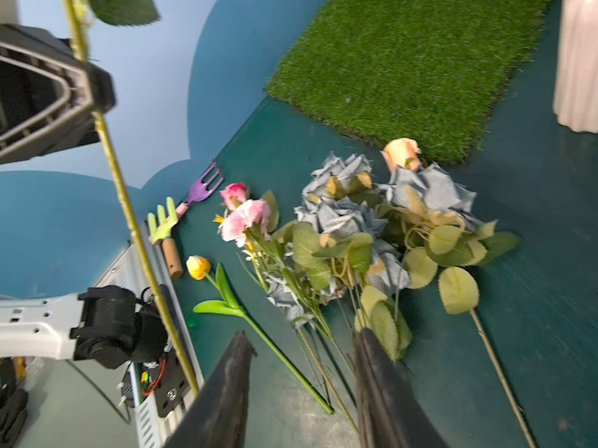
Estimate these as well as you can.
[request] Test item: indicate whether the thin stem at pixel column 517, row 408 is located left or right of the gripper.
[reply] right
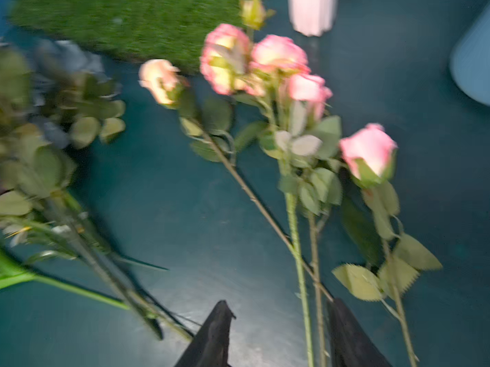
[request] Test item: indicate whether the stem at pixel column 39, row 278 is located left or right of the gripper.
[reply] left
